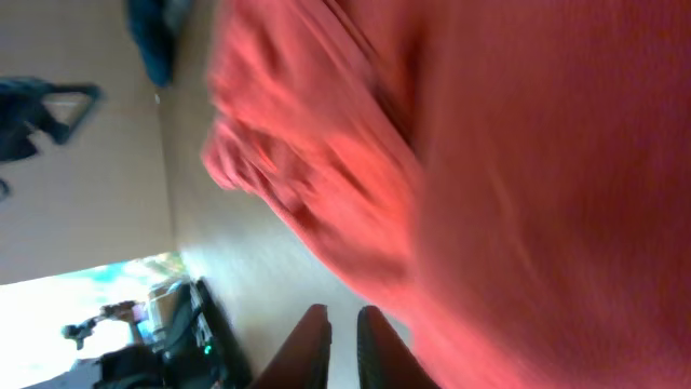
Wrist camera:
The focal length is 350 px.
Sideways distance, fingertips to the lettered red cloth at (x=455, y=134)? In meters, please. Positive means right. 0.037
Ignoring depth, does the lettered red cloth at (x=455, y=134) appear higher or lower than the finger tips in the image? higher
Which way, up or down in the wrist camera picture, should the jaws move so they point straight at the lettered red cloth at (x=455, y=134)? up
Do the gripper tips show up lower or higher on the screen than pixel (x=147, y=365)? higher
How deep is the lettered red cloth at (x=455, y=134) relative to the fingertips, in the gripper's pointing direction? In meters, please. 0.042
